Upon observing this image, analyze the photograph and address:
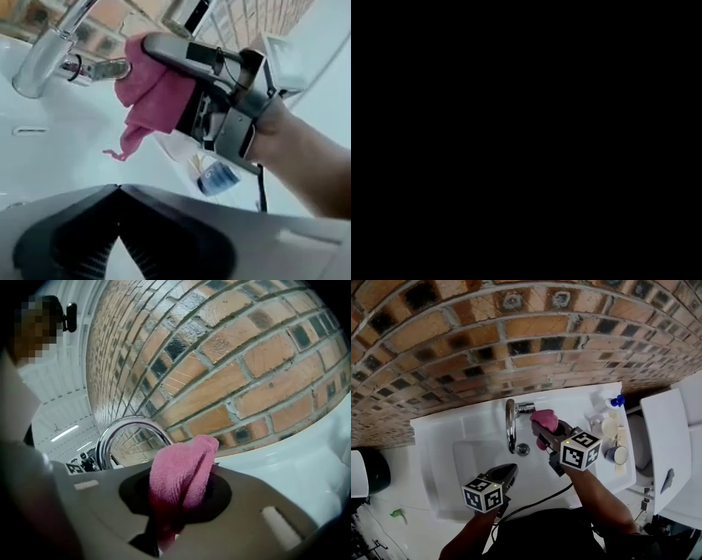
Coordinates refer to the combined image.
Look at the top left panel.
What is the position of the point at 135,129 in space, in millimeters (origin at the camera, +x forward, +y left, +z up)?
(205, 45, 11)

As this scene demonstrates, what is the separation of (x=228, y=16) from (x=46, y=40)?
527 mm

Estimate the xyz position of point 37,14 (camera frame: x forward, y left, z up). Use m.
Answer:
(0.155, 0.177, 0.165)

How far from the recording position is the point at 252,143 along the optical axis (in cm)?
21.2

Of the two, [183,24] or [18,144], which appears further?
[18,144]

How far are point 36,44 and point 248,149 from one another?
268mm

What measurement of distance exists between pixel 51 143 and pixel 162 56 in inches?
8.26

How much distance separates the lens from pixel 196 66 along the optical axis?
177 millimetres

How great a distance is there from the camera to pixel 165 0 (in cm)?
28.8

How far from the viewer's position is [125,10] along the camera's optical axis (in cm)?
25.0

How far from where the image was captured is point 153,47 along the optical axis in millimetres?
171

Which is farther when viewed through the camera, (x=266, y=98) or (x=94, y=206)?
(x=266, y=98)

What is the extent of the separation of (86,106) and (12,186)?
187mm

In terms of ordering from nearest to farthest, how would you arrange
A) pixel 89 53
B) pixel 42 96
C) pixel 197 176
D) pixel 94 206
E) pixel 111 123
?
pixel 94 206 → pixel 42 96 → pixel 89 53 → pixel 111 123 → pixel 197 176

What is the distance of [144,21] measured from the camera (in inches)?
11.86

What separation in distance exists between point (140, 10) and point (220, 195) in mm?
528

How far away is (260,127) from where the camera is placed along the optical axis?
205 millimetres

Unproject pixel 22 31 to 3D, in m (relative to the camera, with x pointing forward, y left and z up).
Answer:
(0.158, 0.205, 0.144)

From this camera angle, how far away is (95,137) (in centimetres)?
32.0

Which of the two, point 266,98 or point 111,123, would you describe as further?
point 111,123

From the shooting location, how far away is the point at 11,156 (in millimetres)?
187

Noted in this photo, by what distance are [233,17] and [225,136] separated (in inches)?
19.76

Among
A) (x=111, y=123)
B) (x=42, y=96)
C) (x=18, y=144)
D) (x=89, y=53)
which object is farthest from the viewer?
(x=111, y=123)
